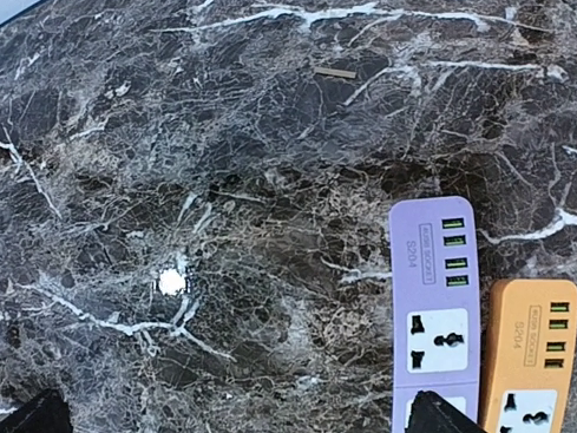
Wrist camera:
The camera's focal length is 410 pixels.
Question: Would the horizontal pixel coordinate of the centre be smaller than that of the marble?
Answer: no

Question: Suppose scene points in front of the lens get negative z values. Which object's z is the maximum of the two, the marble or the orange power strip at <531, 330>?
Answer: the orange power strip

Question: Keeping the orange power strip at <531, 330> visible while masking the marble, from which side of the image should a card slide in: left or right?
Answer: left

Question: Of the statements the orange power strip at <531, 330> is nearer or the marble is nearer, regarding closeness to the lens, which one holds?
Answer: the orange power strip is nearer

Question: Suppose the orange power strip at <531, 330> gets towed away from the purple power strip at <432, 230>. Which side of the orange power strip at <531, 330> is at the front, right or left?
Answer: right

